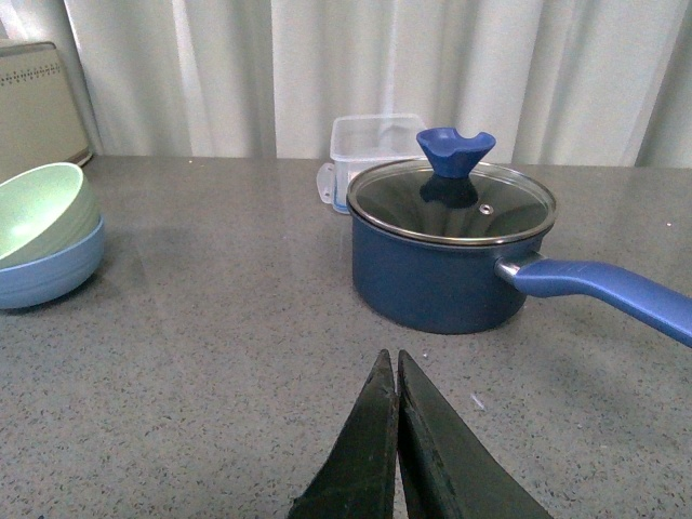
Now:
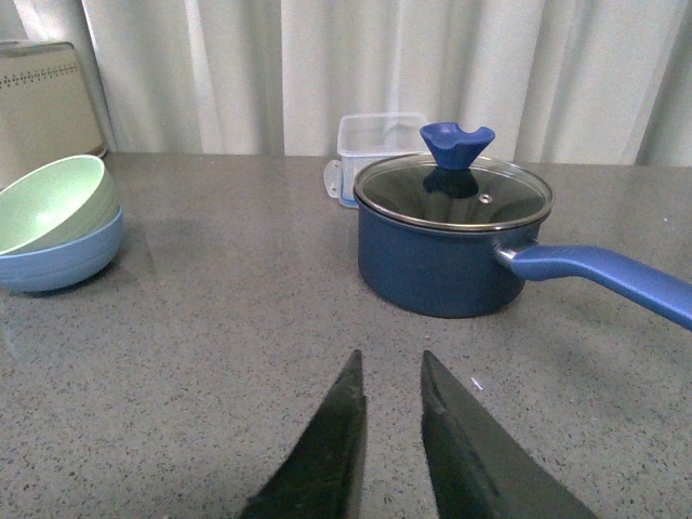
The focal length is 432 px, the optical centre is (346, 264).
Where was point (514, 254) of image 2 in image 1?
[516, 269]
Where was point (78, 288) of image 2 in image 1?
[57, 303]
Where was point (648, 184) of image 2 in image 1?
[649, 186]
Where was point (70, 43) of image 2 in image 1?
[52, 43]
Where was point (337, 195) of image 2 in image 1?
[331, 200]
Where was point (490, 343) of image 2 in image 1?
[491, 361]
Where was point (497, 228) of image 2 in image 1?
[499, 242]
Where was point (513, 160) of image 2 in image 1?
[511, 162]
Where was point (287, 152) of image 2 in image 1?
[279, 155]
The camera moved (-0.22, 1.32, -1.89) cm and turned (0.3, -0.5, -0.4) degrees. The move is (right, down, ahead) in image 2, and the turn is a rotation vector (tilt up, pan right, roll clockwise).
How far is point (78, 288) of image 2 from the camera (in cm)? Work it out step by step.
Match in image 1: (57, 303)
Lens distortion: small
With the camera's turn undone = (57, 303) rotated by (-0.3, 0.5, 0.4) degrees = (62, 303)
Parallax in x = 62 - 78 = -16 px
Pixels from centre = 62 - 346 = -284 px
Depth = (focal length · move right - pixels from centre · move ahead) / parallax = (432 · (-0.22) - (-284) · (-1.89)) / (-16) = (-95.04 - 536.76) / (-16) = -631.8 / (-16) = 39.5 cm
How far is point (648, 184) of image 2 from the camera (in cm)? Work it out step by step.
Match in image 1: (649, 186)
Lens distortion: small
With the camera's turn undone = (649, 186) rotated by (-0.3, 0.5, 0.4) degrees = (655, 190)
Parallax in x = 655 - 648 = 7 px, too small to triangulate
Estimated depth ≈ 63.5 cm
